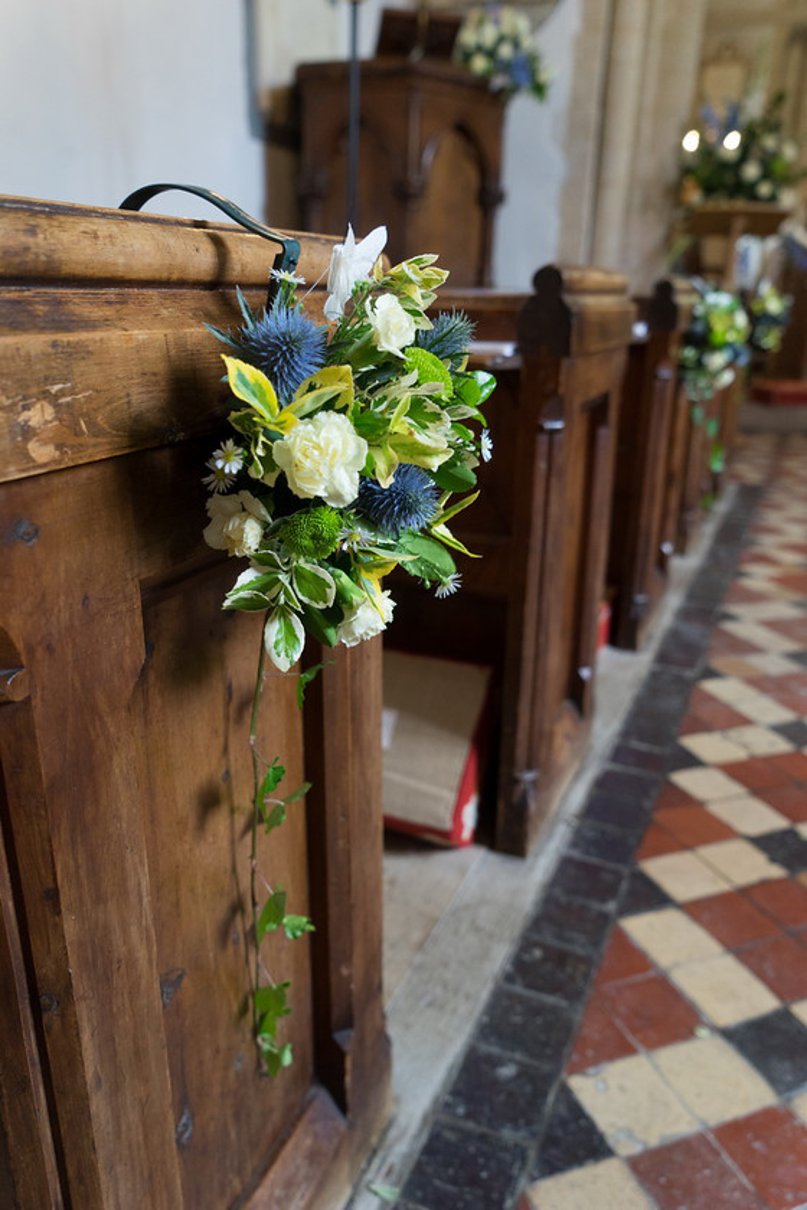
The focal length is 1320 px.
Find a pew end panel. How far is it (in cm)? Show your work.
Location: (646, 465)
Opposite edges: (631, 647), (663, 278)
Size in the image = sqrt((663 - 631)^2 + (647 - 278)^2) = 370 px
Actual size ≈ 87.6 cm
Distance from the camera = focal length * actual size / size in the image = 1320 * 87.6 / 370 = 312.5 cm
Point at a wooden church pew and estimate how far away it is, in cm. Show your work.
Location: (535, 533)
Opposite edges: (509, 849), (556, 270)
Size in the image = sqrt((556 - 509)^2 + (849 - 270)^2) = 581 px
Actual size ≈ 95.0 cm
Distance from the camera = focal length * actual size / size in the image = 1320 * 95.0 / 581 = 215.8 cm
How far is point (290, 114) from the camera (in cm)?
372.8
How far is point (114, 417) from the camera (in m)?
1.105
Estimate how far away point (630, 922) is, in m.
2.086
